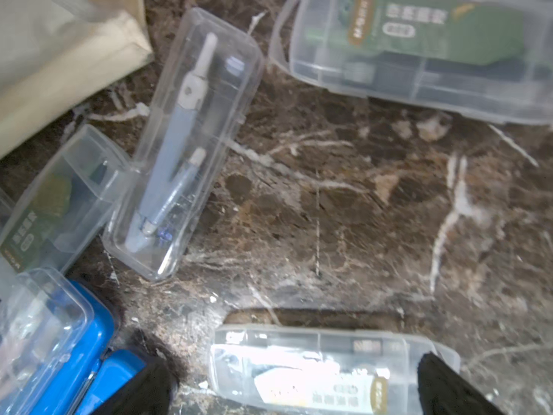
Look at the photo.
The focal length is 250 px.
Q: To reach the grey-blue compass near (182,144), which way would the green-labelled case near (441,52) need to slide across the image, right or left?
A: Left
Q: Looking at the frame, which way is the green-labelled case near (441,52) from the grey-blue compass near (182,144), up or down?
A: Up
